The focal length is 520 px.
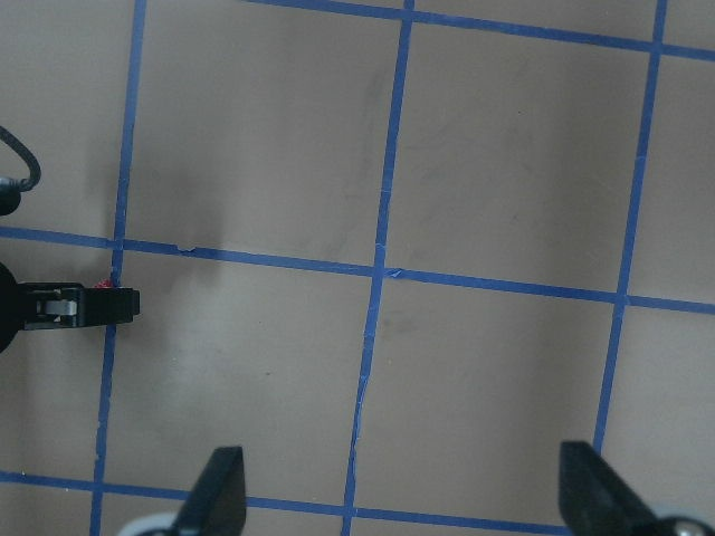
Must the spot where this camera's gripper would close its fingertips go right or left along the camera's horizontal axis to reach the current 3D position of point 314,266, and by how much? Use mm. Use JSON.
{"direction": "left", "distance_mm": 54}

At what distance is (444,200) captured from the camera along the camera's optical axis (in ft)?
1.60

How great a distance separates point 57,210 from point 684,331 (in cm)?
60.5

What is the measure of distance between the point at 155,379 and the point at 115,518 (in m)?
0.14

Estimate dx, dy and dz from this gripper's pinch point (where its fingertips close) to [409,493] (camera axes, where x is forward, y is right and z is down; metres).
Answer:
(0.346, 0.037, 0.160)

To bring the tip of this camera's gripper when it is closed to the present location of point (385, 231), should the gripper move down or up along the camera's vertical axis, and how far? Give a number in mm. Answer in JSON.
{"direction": "up", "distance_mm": 94}

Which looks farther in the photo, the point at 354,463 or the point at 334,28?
the point at 354,463

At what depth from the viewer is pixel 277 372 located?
0.49m

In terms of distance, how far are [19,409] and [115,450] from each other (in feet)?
0.32

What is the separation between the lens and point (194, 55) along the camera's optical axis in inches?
18.51

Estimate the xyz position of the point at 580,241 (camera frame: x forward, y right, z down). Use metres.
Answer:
(0.493, 0.210, -0.027)

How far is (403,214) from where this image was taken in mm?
487

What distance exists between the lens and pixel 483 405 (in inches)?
19.77

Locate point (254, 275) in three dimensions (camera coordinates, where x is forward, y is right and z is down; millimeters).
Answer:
(486, -98, 5)

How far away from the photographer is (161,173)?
477 mm

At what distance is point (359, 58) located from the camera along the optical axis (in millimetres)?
475

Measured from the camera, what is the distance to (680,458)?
512mm

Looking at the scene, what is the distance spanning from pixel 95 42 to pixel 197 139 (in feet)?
0.41

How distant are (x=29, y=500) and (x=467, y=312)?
45.7cm

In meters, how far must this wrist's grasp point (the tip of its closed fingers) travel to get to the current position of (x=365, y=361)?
0.34

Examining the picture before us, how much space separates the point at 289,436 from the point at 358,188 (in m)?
0.24

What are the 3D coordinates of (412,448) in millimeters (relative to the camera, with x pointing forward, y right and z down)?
(503, 52, 173)

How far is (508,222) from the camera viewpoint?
0.49 m
